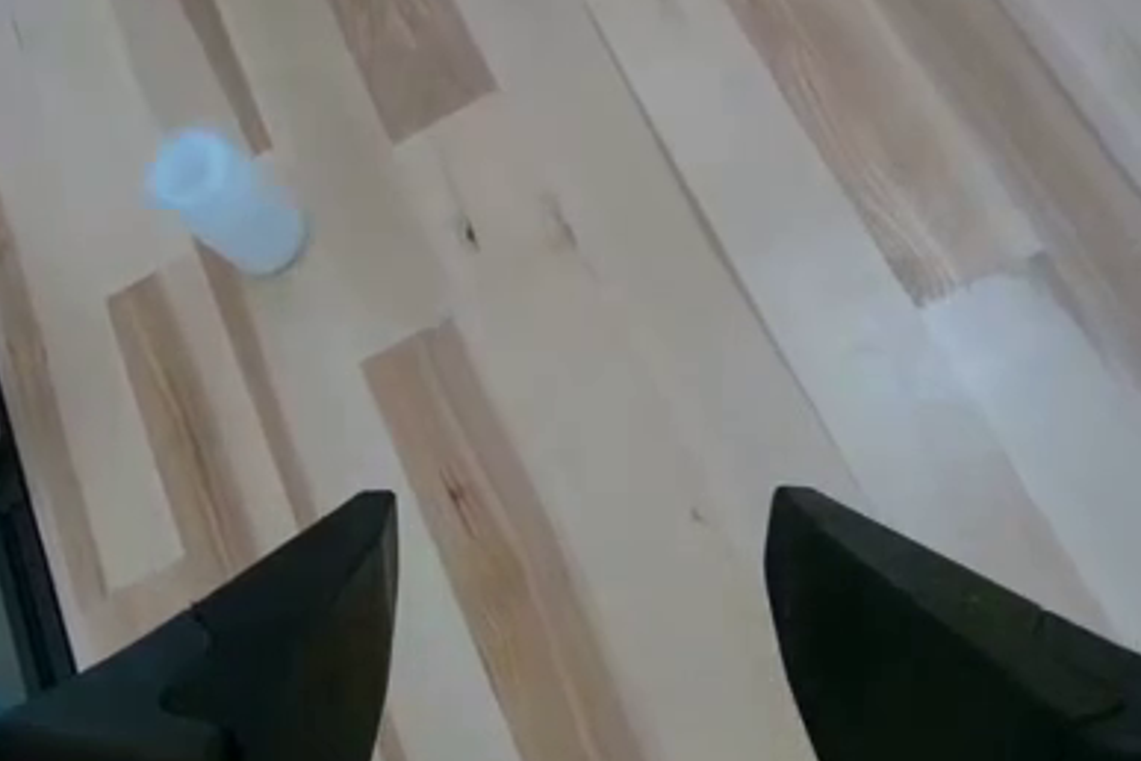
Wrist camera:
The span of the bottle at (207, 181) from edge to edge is 32 millimetres.
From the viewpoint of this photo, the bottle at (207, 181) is 313 millimetres away.
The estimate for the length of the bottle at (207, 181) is 63 millimetres.
